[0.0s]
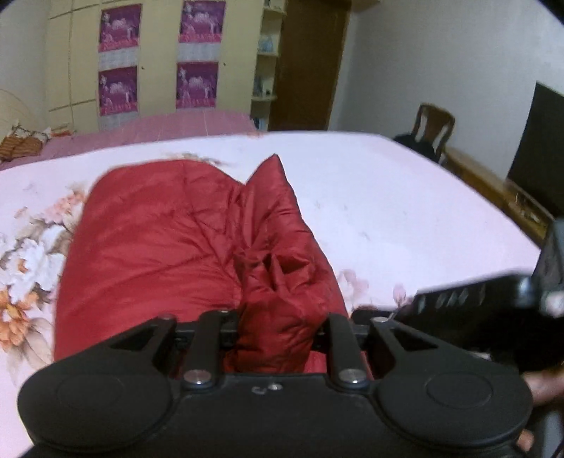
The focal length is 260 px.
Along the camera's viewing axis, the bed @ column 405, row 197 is 0.5 m out.
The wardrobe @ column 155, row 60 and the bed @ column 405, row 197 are 2.2 m apart.
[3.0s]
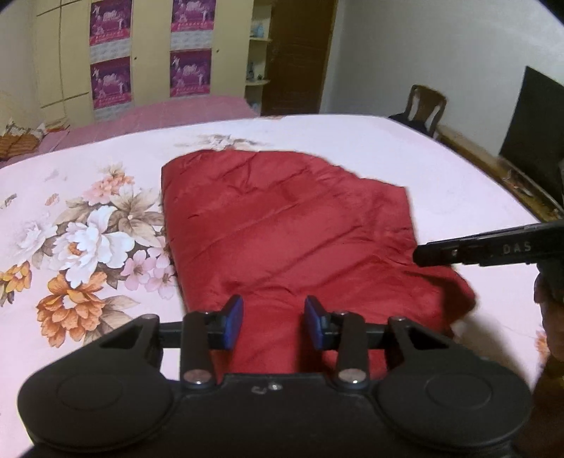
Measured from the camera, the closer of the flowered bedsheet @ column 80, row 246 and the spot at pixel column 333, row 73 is the flowered bedsheet @ column 80, row 246.
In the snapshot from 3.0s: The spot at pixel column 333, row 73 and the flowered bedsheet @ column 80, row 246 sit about 3.3 m from each other.
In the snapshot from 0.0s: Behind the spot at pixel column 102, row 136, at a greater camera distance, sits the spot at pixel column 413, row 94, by 0.5 m.
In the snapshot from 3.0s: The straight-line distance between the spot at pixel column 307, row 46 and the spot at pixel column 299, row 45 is 0.1 m.
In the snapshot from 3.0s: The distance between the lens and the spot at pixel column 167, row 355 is 0.2 m.
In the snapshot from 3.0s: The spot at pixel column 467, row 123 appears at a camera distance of 1.5 m.
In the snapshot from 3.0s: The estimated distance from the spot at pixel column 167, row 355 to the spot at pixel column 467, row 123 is 2.2 m.
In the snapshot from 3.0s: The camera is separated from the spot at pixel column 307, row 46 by 2.4 m.
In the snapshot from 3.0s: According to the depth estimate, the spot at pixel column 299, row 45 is 2.3 m from the camera.
